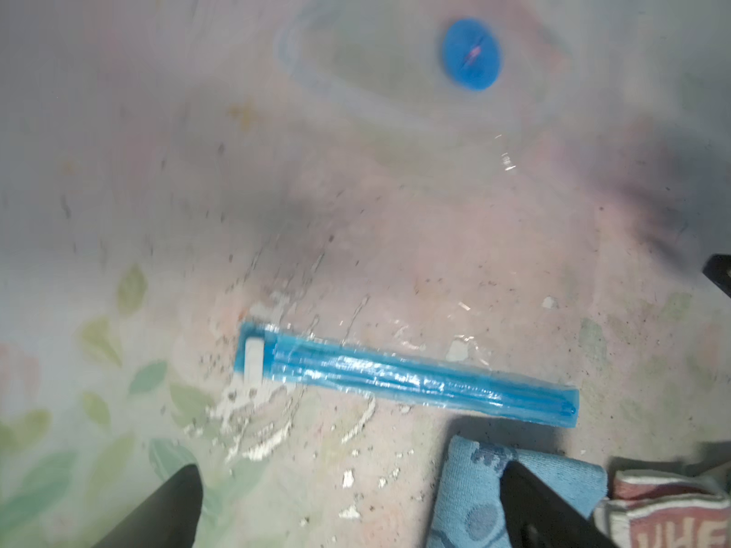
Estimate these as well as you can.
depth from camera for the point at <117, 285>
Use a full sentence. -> Relative to the camera, the point at <117, 285> sits at a depth of 7.3 inches.
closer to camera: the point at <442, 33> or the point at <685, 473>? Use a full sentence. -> Out of the point at <442, 33> and the point at <685, 473>, closest to the camera is the point at <442, 33>.
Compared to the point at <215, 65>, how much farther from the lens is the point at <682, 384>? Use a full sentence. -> Relative to the point at <215, 65>, the point at <682, 384> is further back by 4.8 inches.
